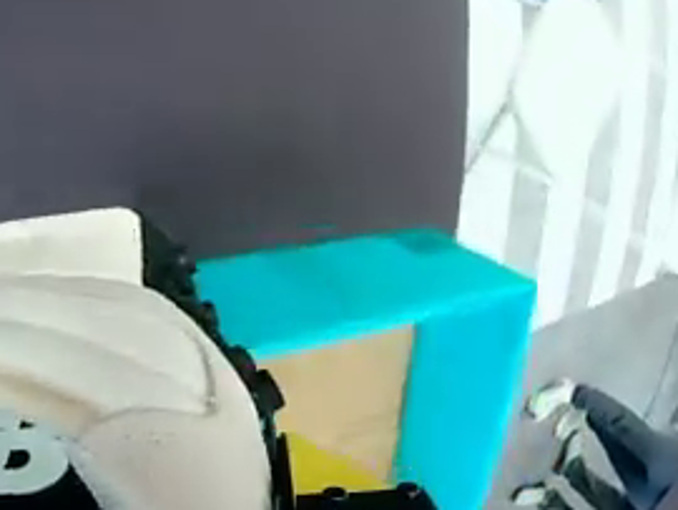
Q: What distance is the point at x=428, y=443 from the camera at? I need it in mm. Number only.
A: 508
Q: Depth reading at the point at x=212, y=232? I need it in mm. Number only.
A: 381
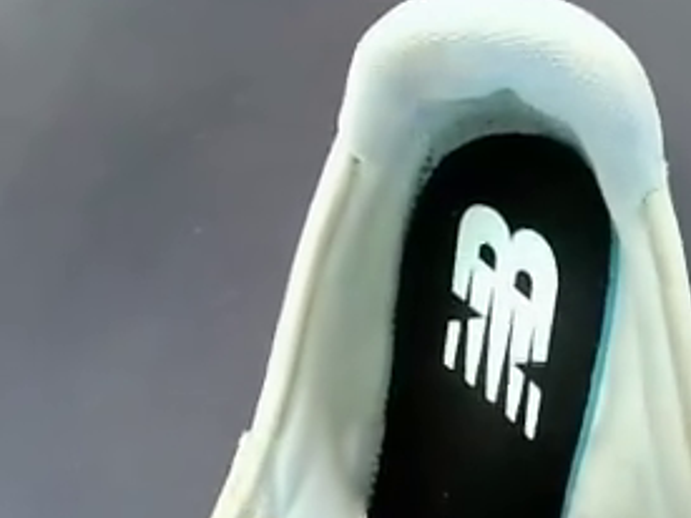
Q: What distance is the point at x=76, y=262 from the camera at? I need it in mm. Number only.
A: 224
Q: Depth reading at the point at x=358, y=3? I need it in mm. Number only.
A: 196
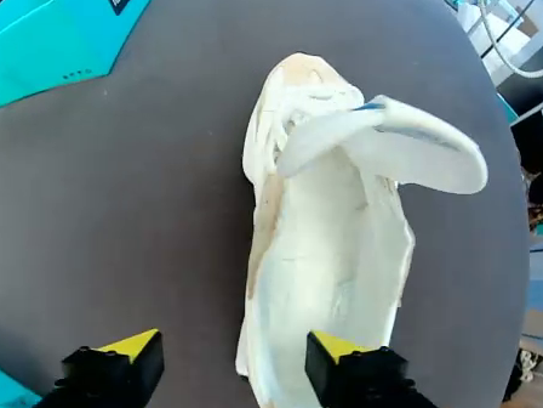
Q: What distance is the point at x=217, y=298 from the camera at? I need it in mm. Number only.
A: 199
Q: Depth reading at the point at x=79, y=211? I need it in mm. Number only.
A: 204
